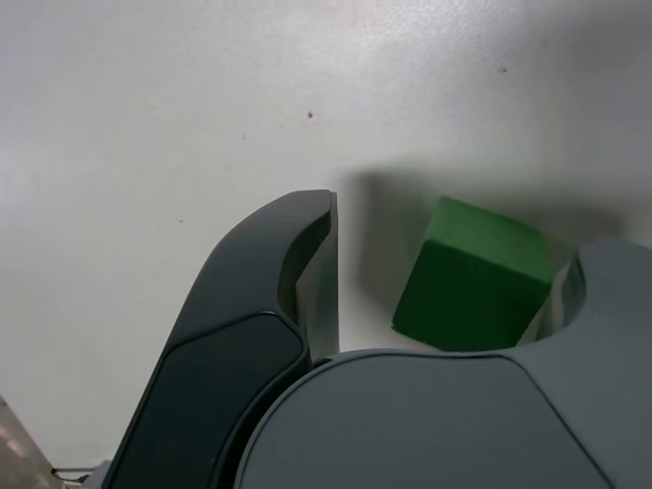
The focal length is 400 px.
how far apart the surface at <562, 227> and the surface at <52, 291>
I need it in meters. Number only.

0.320

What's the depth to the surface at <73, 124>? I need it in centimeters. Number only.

20.3

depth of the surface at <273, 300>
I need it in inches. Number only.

3.1

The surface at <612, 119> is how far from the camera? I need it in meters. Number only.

0.119

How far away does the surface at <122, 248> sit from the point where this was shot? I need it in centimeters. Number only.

23.5

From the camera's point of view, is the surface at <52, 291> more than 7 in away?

Yes.

